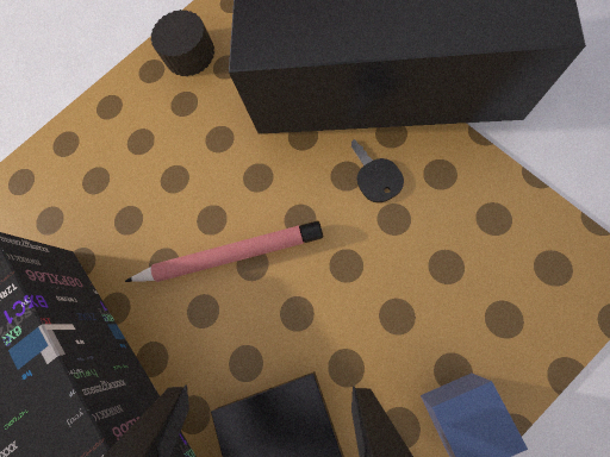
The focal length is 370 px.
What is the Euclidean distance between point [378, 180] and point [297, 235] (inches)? 2.4 inches.
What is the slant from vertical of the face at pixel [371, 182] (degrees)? 90°.
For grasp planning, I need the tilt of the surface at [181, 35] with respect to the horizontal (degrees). 0°.
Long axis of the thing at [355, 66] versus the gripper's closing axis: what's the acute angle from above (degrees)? 0°.
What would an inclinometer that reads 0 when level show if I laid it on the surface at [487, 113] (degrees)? 90°.
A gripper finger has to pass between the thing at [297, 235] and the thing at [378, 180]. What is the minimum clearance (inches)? 1.3 inches.
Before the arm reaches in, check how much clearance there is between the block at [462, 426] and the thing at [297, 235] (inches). 4.0 inches.
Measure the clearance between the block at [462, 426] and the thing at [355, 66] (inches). 5.9 inches.
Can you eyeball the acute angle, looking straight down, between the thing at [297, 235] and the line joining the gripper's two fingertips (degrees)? 14°.
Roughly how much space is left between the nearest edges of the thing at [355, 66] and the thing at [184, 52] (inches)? 1.4 inches.
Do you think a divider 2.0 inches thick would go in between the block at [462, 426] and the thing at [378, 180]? Yes.
